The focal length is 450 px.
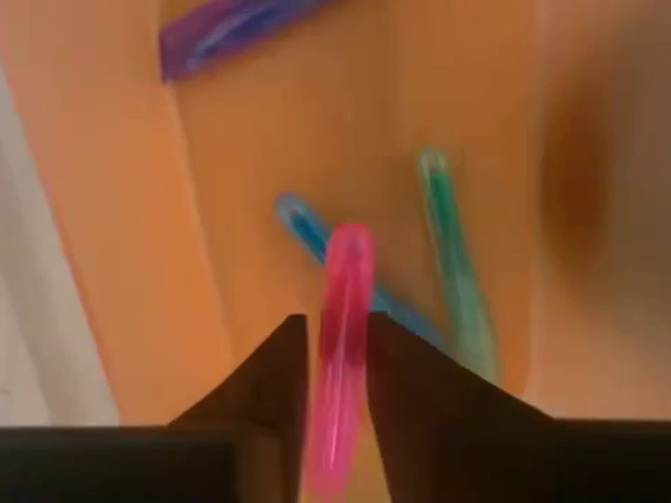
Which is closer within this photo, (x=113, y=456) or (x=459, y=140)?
(x=113, y=456)

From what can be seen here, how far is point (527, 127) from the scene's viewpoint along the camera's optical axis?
0.144 metres

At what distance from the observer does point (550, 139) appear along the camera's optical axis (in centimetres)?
14.6

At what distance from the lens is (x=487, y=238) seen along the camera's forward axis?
0.155 metres

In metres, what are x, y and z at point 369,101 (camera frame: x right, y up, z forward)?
(0.010, 0.045, 0.139)

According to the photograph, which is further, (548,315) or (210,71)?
(548,315)

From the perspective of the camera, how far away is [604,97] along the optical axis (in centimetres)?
14.2

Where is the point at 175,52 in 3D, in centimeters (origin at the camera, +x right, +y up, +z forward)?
(-4.7, 5.9, 13.0)

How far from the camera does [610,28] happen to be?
5.31 inches

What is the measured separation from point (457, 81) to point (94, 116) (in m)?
0.111

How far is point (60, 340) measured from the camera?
157mm

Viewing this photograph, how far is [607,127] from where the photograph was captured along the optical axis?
5.70 inches

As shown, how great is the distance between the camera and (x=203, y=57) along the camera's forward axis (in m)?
0.131

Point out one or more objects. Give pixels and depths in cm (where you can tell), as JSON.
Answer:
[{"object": "pink marker", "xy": [338, 302]}, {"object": "blue marker", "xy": [301, 229], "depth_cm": 14.9}]

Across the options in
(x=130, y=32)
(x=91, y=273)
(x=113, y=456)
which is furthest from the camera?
(x=91, y=273)

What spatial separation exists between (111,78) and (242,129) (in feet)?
0.138

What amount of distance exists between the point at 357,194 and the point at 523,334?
80 millimetres

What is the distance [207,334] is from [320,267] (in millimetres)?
48
